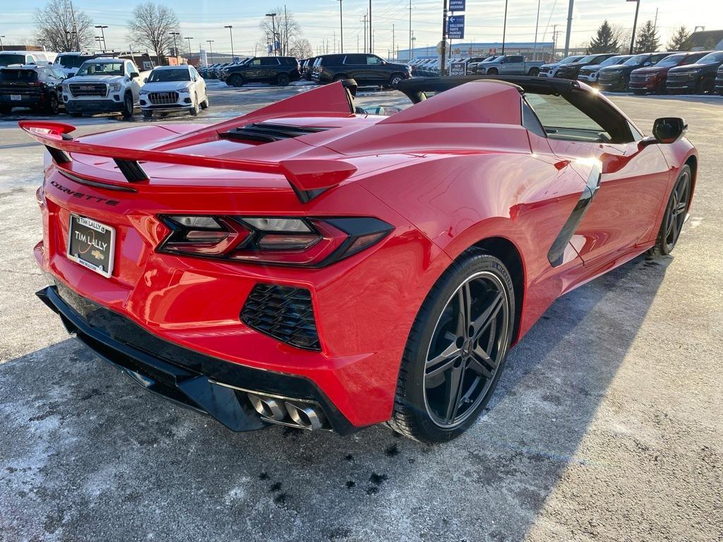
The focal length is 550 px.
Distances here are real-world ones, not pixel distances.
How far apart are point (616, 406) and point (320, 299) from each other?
1572 mm

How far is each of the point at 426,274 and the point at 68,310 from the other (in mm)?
1389

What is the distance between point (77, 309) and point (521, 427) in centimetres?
178

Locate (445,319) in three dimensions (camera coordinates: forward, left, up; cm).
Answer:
(204, -31, -18)

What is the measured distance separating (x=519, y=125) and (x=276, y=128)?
114 cm

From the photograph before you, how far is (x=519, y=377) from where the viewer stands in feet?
8.50

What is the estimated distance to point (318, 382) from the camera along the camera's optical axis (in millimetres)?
1549

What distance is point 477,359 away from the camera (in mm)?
2182

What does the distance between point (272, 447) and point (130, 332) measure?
702 mm

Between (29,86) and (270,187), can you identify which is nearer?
(270,187)

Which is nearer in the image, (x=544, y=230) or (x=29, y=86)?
(x=544, y=230)

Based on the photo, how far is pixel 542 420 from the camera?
225 cm

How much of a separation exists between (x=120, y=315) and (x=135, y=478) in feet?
1.97

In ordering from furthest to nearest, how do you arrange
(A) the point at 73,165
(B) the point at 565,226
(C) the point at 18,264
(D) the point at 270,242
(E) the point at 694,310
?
1. (C) the point at 18,264
2. (E) the point at 694,310
3. (B) the point at 565,226
4. (A) the point at 73,165
5. (D) the point at 270,242

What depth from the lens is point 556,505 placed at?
71.0 inches

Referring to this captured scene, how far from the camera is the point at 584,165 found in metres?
2.69

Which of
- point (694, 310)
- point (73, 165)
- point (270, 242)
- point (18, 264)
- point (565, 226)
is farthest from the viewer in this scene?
point (18, 264)

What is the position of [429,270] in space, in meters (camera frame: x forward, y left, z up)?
(1.72, -0.22, 0.00)

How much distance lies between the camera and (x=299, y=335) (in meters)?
1.54

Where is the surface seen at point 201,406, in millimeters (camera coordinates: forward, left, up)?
(1646, 482, -410)

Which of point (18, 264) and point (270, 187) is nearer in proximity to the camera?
point (270, 187)

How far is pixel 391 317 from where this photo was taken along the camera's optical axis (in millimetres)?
1666

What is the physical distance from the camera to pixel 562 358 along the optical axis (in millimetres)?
2771
